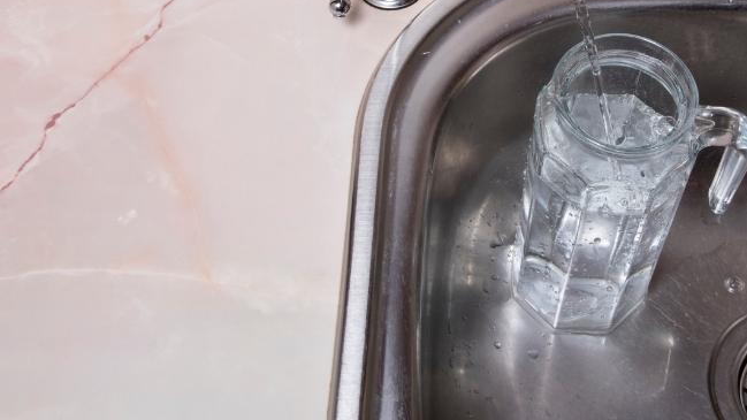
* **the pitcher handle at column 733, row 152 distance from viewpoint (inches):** 31.3
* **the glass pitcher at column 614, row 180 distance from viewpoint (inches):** 30.1
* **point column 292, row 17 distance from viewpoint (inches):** 33.8
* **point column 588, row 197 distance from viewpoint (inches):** 30.4
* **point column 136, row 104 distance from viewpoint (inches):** 32.1
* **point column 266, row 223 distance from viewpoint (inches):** 30.3
